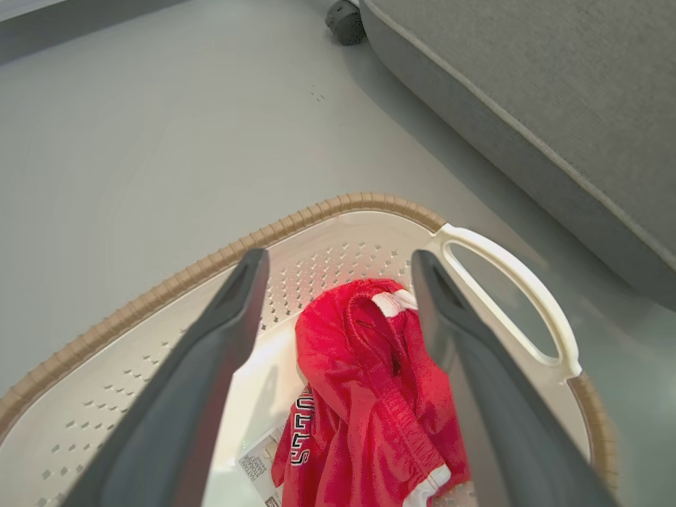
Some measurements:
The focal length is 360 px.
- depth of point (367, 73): 495 millimeters
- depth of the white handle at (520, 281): 203 millimeters
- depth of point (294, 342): 320 millimeters
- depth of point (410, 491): 236 millimeters
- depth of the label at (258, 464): 283 millimeters
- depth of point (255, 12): 511 millimeters
